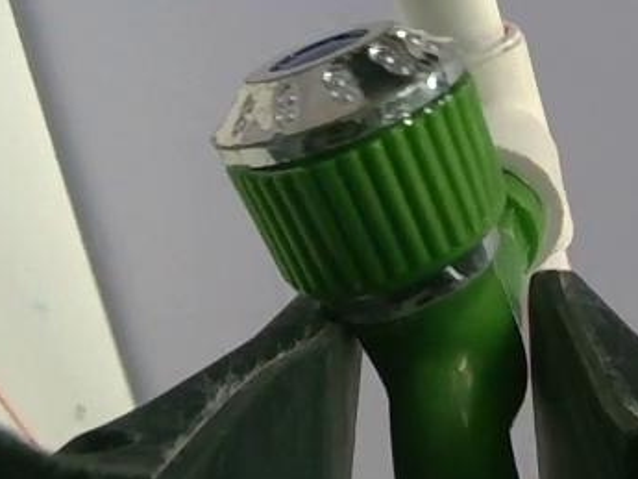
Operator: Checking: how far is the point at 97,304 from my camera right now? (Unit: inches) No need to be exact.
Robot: 28
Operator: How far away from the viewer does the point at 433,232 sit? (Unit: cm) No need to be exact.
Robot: 11
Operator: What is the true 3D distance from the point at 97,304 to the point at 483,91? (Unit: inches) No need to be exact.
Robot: 22
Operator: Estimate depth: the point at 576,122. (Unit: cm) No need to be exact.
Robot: 59
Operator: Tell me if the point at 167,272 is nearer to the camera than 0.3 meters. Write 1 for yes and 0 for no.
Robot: 0
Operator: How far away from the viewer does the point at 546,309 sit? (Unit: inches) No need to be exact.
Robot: 5
